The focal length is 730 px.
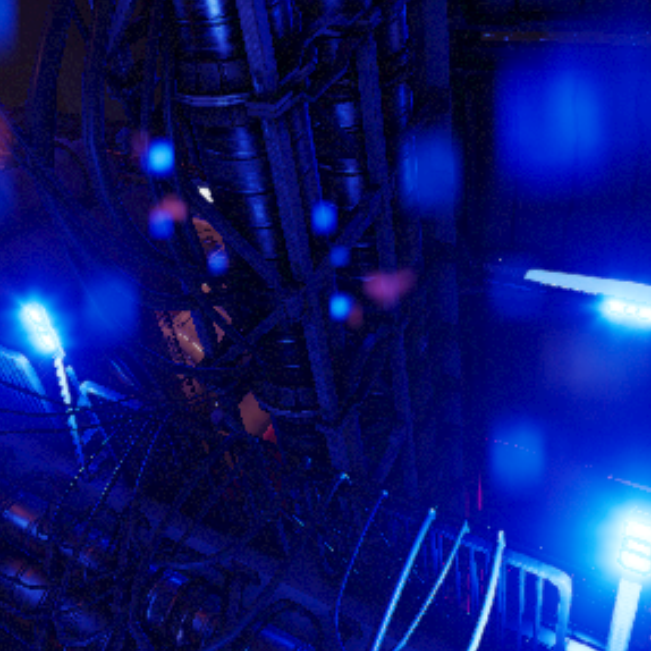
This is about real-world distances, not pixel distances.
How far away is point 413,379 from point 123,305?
56.0ft

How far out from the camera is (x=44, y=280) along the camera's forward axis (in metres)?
25.3

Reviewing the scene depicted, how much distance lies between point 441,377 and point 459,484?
339 cm

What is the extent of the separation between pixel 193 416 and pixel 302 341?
10.5 ft

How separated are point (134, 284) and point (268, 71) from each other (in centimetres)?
260

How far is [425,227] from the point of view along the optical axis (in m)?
13.2

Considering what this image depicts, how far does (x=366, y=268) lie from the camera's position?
1203 cm

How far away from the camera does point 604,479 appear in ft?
53.8

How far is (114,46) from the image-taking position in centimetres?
722

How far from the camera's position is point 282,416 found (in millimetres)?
11095

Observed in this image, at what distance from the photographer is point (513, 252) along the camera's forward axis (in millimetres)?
13207

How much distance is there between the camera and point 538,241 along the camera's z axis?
1290 cm

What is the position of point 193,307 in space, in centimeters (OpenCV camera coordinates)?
(-159, -24, 854)

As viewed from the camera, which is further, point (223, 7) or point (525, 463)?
point (525, 463)

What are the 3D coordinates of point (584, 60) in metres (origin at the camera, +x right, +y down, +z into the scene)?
(3.67, -3.84, 10.39)

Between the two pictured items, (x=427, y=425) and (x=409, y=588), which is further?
(x=427, y=425)

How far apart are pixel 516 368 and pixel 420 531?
8440mm

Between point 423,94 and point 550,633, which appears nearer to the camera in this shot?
point 423,94

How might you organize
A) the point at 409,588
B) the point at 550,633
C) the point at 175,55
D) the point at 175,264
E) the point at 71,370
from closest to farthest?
1. the point at 175,55
2. the point at 175,264
3. the point at 409,588
4. the point at 71,370
5. the point at 550,633

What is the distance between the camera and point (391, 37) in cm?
958

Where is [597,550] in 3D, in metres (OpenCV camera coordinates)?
(6.18, 5.05, 18.14)

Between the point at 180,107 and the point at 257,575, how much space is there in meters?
6.24

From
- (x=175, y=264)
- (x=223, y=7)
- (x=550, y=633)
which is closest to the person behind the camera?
(x=223, y=7)
